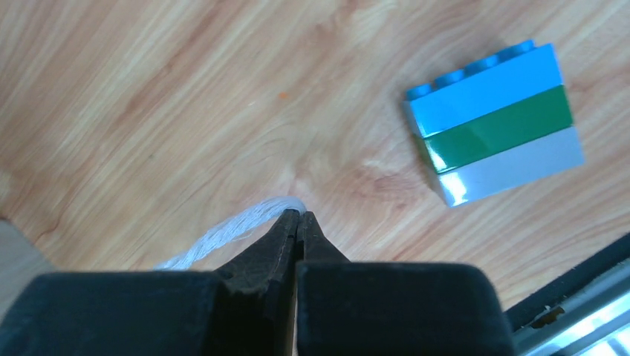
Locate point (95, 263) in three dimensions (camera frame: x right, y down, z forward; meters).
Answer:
(-0.158, 0.064, 0.231)

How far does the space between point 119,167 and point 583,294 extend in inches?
12.43

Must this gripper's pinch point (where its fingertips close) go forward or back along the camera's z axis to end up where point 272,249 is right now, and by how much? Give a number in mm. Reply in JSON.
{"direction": "back", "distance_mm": 56}

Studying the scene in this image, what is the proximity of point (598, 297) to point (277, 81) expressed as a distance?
0.240m

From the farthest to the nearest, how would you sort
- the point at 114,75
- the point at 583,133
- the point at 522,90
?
the point at 114,75 > the point at 583,133 > the point at 522,90

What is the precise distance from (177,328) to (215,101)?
0.585 feet

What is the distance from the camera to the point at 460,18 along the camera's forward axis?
16.6 cm

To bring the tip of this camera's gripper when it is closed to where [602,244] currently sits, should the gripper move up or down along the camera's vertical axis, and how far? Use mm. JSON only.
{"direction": "down", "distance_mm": 22}

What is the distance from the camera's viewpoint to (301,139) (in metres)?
0.191

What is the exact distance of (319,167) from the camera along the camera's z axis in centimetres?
19.4

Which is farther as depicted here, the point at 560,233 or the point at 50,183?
the point at 50,183

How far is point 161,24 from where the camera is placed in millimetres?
186

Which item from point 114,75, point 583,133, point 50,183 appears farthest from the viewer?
point 50,183

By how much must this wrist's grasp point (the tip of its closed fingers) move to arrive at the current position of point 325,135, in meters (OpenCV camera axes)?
(0.014, -0.042, 0.040)

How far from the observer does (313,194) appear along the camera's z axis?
198 mm

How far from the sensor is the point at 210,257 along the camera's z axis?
0.220m

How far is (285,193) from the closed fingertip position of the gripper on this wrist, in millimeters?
53

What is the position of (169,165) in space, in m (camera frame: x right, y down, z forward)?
(-0.093, -0.007, 0.206)

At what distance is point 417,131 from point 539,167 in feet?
0.191

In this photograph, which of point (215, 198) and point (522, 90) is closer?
point (522, 90)

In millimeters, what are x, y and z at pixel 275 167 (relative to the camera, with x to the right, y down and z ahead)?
(-23, -6, 197)

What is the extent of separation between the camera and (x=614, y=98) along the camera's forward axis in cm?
16.6

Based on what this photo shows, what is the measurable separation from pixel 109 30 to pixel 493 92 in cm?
21.6

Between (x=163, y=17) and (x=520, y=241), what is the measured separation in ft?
0.818

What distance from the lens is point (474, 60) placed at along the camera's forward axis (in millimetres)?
170

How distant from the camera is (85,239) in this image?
227 millimetres

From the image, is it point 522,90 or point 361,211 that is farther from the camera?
point 361,211
